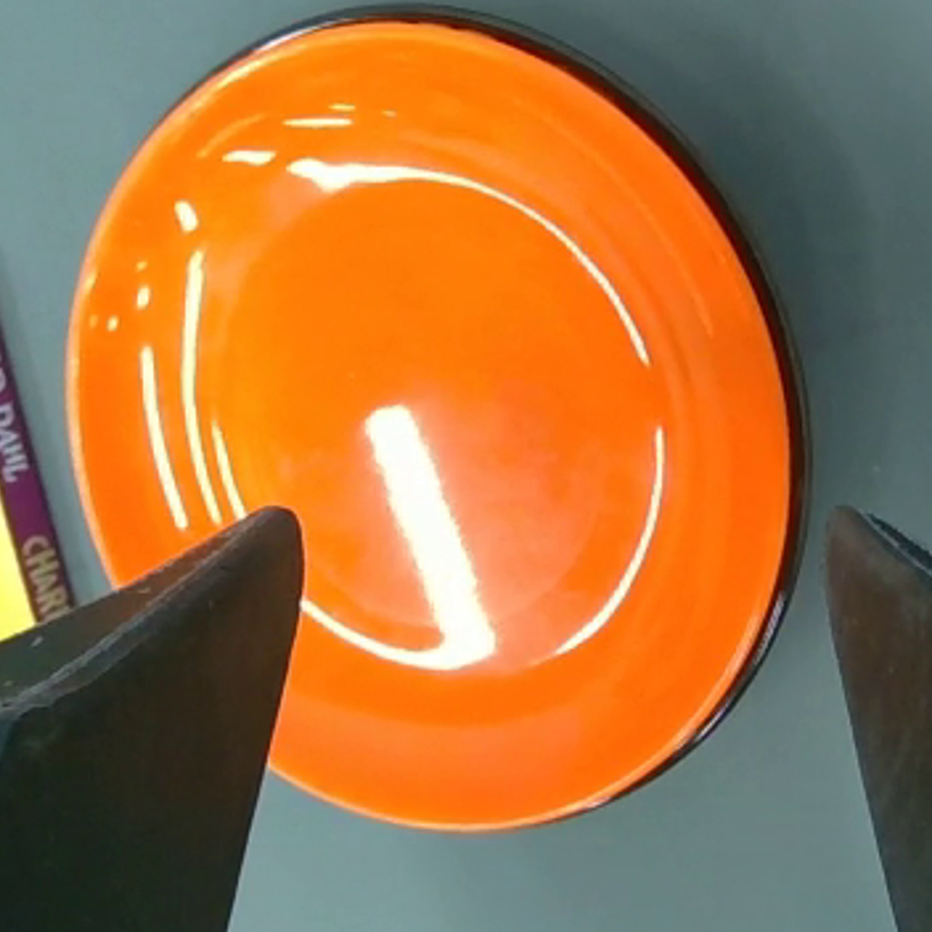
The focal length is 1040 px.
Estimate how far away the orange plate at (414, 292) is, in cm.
19.1
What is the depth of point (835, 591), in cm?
14.5
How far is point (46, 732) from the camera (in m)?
0.077
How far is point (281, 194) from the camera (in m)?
0.202
